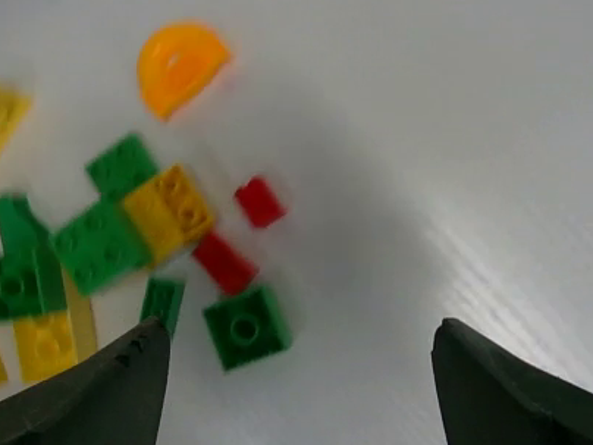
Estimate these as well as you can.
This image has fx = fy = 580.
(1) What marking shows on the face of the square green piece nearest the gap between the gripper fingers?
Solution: It has a round ring shape in the middle of its face.
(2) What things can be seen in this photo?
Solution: green, yellow and red toy bricks, a rounded orange piece, dark gripper fingers, a pale surface
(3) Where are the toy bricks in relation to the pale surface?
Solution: on top of it
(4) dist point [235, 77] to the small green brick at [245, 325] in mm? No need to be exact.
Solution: 121
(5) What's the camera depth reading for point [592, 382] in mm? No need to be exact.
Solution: 258
